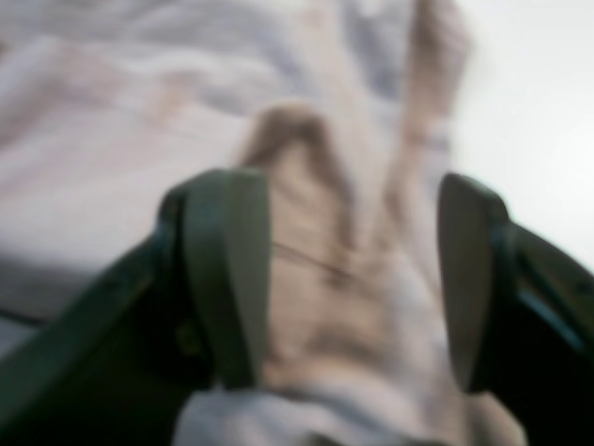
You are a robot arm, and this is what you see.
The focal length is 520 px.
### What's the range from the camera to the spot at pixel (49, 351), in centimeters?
approximately 7.0 centimeters

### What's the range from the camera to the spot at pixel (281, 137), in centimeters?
approximately 20.1 centimeters

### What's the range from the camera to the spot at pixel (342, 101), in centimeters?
approximately 20.6 centimeters

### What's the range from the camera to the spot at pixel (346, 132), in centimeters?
approximately 20.1 centimeters

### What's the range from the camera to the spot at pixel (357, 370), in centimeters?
approximately 18.3 centimeters

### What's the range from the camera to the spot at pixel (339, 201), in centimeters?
approximately 19.8 centimeters

